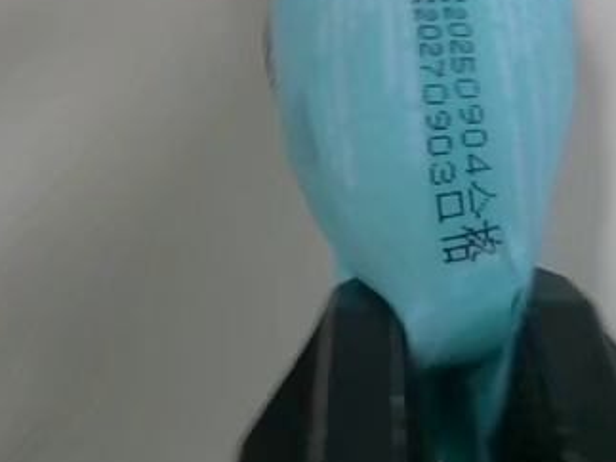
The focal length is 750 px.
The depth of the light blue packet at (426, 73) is 3.5 in.
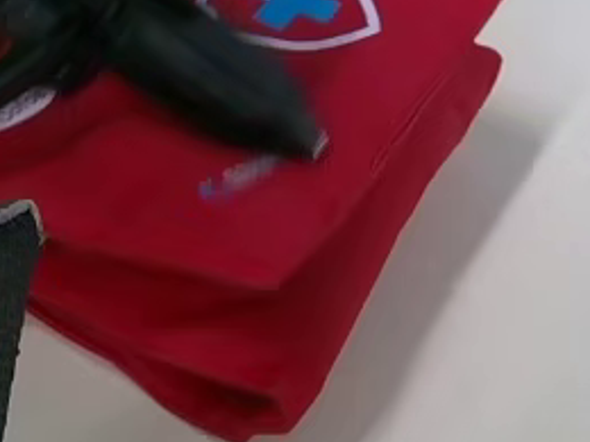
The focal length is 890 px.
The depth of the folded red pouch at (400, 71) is 11.0 in.
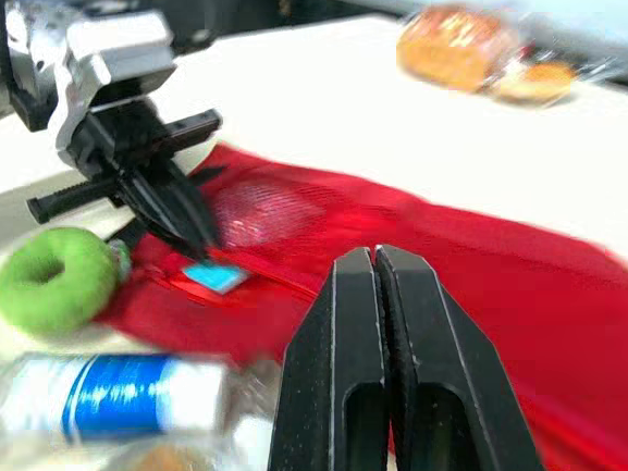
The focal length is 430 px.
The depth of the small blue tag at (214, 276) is 8.8 in.
